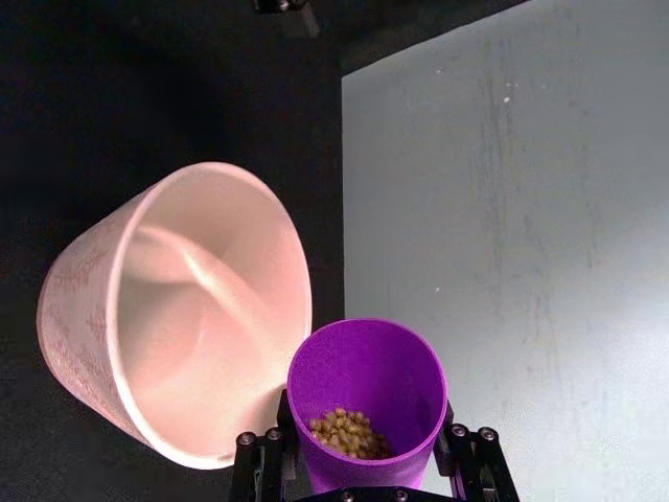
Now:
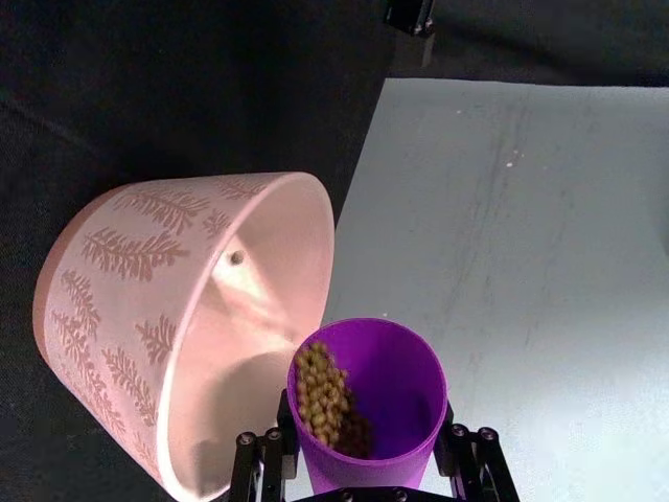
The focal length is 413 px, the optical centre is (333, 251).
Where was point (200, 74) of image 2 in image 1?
[127, 127]
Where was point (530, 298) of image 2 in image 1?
[577, 220]
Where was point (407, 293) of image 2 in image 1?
[451, 260]
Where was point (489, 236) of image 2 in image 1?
[512, 176]
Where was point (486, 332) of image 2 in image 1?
[544, 270]
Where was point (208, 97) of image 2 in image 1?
[144, 143]
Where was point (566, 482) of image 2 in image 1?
out of view
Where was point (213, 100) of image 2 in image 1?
[151, 144]
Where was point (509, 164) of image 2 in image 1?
[506, 99]
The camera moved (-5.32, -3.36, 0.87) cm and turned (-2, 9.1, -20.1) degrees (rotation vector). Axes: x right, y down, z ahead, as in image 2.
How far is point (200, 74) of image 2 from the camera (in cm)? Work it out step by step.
Same point in image 1: (127, 127)
Lens distortion: small
Without the rotation = (127, 127) rotated by (2, -9.1, 20.1) degrees = (101, 17)
Disparity in x = 101 - 200 = -99 px
Pixels from centre = 101 - 333 = -232 px
Depth = (focal length * move right - pixels from centre * move ahead) / disparity = (413 * (-5.32) - (-232) * 0.87) / (-99) = (-2197.16 - (-201.84)) / (-99) = -1995.32 / (-99) = 20.2 cm
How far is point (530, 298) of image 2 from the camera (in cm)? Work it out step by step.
Same point in image 1: (577, 220)
Lens distortion: small
Without the rotation = (577, 220) rotated by (2, -9.1, 20.1) degrees = (495, 277)
Disparity in x = 495 - 530 = -35 px
Pixels from centre = 495 - 333 = 162 px
Depth = (focal length * move right - pixels from centre * move ahead) / disparity = (413 * (-5.32) - 162 * 0.87) / (-35) = (-2197.16 - 140.94) / (-35) = -2338.1 / (-35) = 66.8 cm
